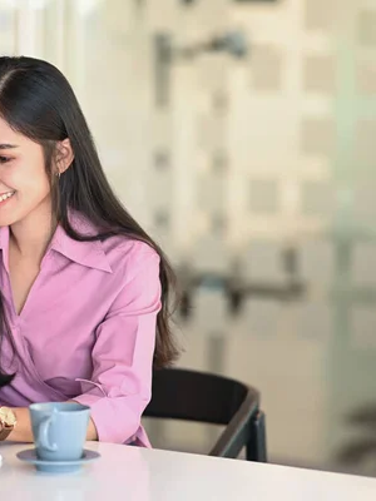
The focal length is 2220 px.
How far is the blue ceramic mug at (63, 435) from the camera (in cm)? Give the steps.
Endpoints: (30, 419), (90, 419)
Real span ≈ 8.0 cm
Apparent span = 90 − 30 = 60 px
Depth = focal length × real span ÷ apparent span = 2220 × 8.0 ÷ 60 = 296.0 cm
